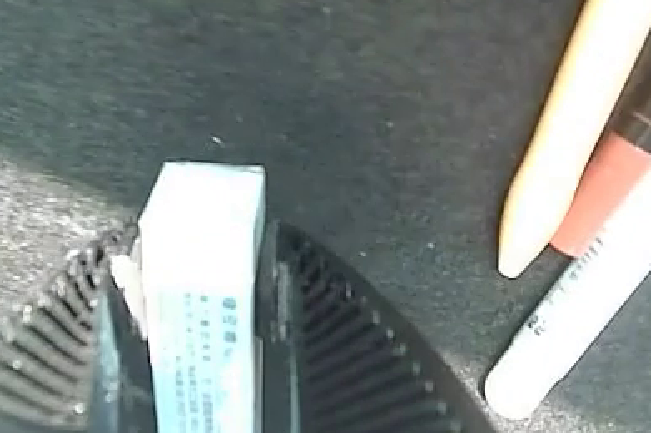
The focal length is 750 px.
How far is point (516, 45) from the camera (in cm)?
14.1
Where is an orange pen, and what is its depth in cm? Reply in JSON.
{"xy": [621, 20], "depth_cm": 13.2}
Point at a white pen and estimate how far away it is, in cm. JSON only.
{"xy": [641, 268], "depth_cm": 15.5}
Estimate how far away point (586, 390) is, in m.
0.171
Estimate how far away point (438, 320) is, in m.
0.165
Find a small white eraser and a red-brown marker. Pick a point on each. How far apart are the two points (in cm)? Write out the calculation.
Small white eraser: pixel (203, 370), depth ≈ 12.4 cm
Red-brown marker: pixel (610, 200), depth ≈ 14.9 cm
Gap across the image ≈ 8.3 cm
Depth gap = 14.9 - 12.4 = 2.5 cm
Straight-line distance = √(gap across the image² + depth gap²) = √(8.3² + 2.5²) = 8.7 cm
